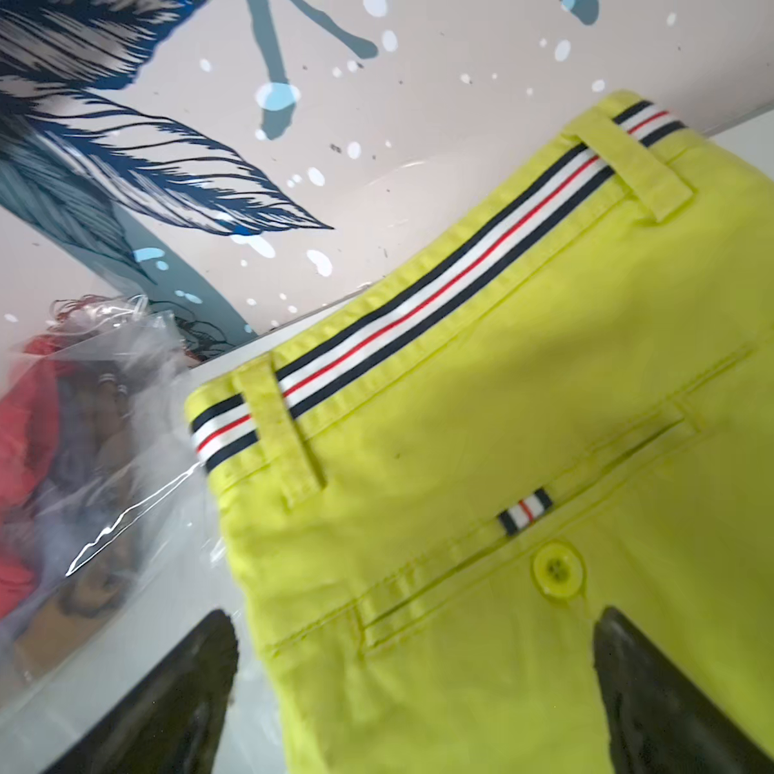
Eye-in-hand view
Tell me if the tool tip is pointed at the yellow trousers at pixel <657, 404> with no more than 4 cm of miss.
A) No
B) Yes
A) No

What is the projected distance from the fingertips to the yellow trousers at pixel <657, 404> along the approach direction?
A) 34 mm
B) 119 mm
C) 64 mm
C) 64 mm

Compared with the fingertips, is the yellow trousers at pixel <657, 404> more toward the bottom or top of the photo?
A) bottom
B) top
B) top

